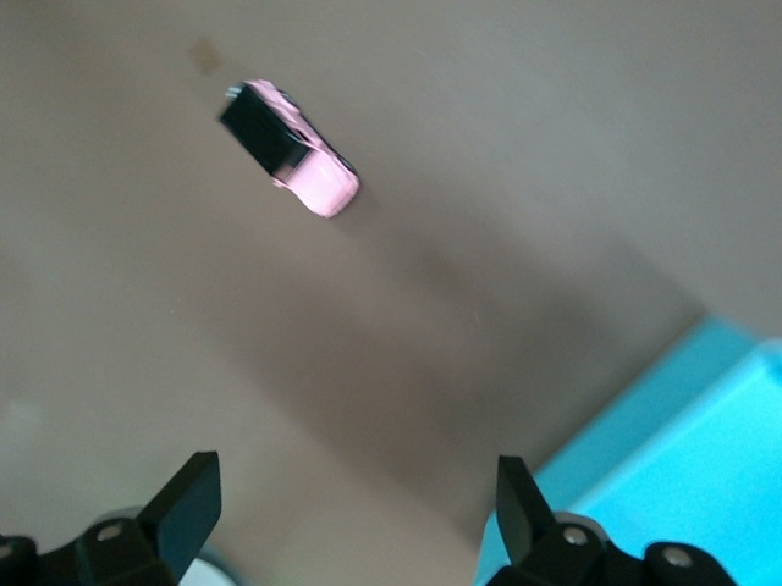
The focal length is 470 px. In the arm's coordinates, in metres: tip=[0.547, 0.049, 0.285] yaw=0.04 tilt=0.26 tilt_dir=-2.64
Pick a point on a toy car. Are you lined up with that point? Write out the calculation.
Toy car: at (262, 115)
Where the gripper would land: (452, 288)
Gap right in the image ≈ -0.155 m
Gap up in the image ≈ 0.151 m
Image right, in the arm's axes = (cos(yaw), sin(yaw)) = (cos(0.04), sin(0.04)) = (0.999, 0.040)
Image up, in the arm's axes = (-sin(yaw), cos(yaw)) = (-0.040, 0.999)
Move = gap right × image right + gap up × image up = -0.155 × (0.999, 0.040) + 0.151 × (-0.040, 0.999) = (-0.161, 0.145) m
Target = tip + move = (0.547, 0.049) + (-0.161, 0.145) = (0.386, 0.194) m
Length of the move = √((-0.161)² + 0.145²) = 0.217 m
Lined up (within 0.02 m)? 0.217 ≥ 0.02, so no
